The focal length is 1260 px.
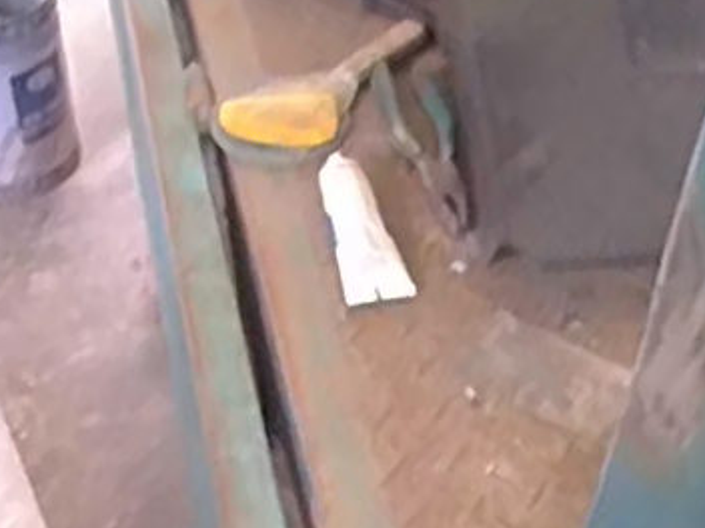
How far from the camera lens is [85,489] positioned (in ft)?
5.663

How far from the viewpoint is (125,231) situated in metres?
2.113

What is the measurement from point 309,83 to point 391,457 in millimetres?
433

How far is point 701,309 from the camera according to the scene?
248mm

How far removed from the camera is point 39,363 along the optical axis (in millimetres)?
1876

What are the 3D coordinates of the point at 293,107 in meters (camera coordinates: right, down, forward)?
(-0.052, -0.138, 1.110)

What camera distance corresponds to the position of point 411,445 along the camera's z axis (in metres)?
0.852

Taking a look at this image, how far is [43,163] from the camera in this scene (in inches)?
85.96

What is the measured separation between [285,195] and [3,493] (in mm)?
342

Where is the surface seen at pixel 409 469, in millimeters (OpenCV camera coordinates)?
(38, 136, 836)

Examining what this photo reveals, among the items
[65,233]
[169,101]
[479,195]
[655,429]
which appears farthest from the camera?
[65,233]

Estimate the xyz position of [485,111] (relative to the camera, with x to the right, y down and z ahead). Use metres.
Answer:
(0.107, -0.123, 1.025)

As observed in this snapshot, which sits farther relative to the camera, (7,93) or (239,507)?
(7,93)

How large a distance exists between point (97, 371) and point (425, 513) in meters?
1.150

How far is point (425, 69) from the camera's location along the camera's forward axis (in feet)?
3.791

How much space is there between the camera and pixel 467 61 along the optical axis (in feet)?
3.419

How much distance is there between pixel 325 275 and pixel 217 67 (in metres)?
0.277

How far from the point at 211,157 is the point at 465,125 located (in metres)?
0.219

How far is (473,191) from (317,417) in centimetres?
25.5

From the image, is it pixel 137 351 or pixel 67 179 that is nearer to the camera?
pixel 137 351

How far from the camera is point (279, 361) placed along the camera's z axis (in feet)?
2.965

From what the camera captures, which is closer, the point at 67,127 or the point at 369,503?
the point at 369,503

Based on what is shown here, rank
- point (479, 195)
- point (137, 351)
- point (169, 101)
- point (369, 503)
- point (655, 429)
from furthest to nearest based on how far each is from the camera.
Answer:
point (137, 351) → point (169, 101) → point (479, 195) → point (369, 503) → point (655, 429)
